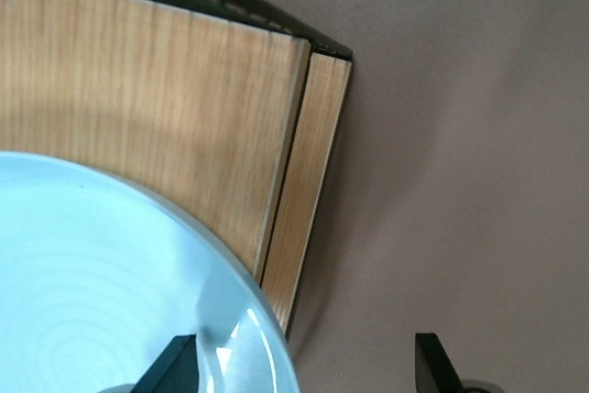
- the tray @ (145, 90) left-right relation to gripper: left
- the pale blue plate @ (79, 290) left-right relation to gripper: left
